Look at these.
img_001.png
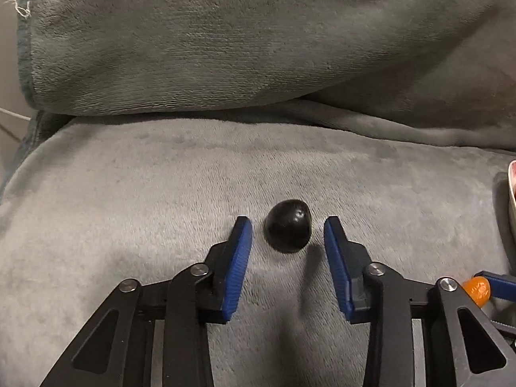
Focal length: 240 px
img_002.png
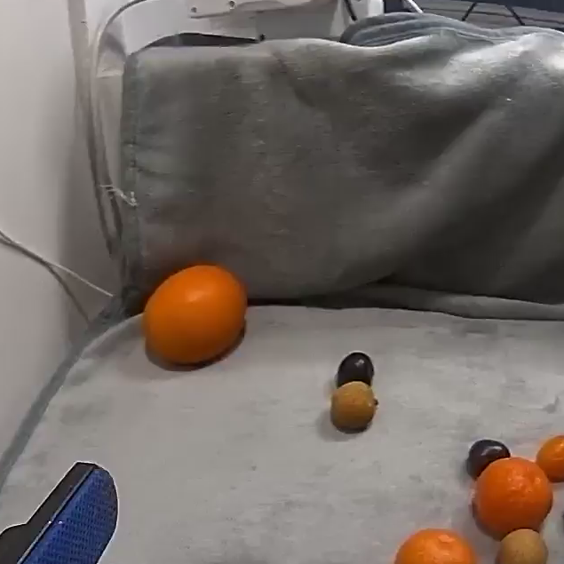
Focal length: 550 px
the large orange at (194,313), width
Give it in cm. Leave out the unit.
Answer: 7.4
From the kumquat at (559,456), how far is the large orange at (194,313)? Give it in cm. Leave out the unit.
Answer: 24.4
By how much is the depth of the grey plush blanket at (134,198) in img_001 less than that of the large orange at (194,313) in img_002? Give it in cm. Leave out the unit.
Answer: 23.4
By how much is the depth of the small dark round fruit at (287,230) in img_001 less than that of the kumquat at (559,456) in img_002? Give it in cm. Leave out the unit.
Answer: 16.1
